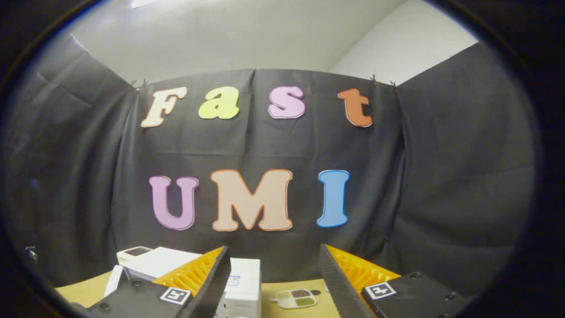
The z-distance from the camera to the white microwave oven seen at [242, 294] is 11.3 inches.
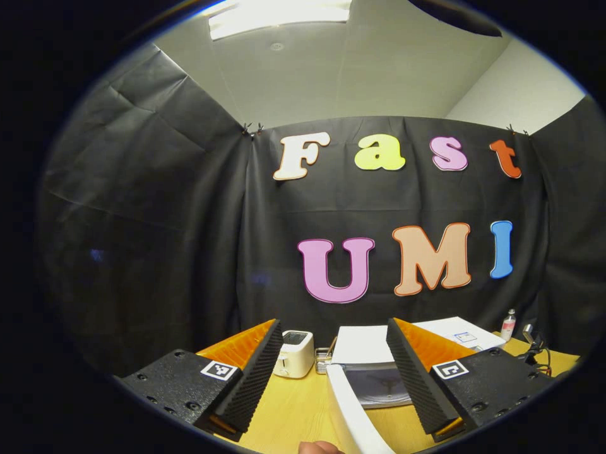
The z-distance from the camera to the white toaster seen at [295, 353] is 20.3 inches.
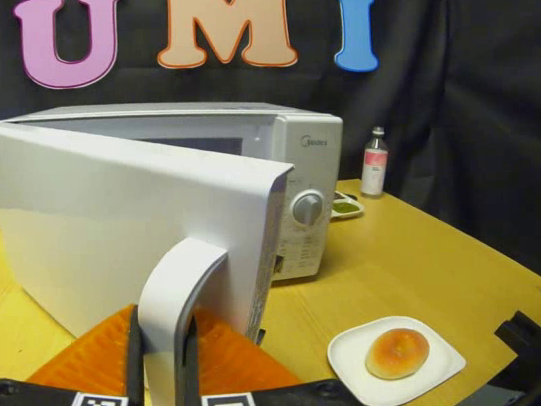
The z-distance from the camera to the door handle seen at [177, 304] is 4.3 inches.
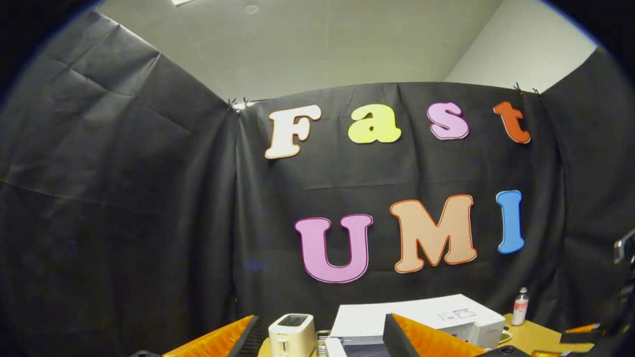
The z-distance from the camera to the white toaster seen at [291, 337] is 21.3 inches.
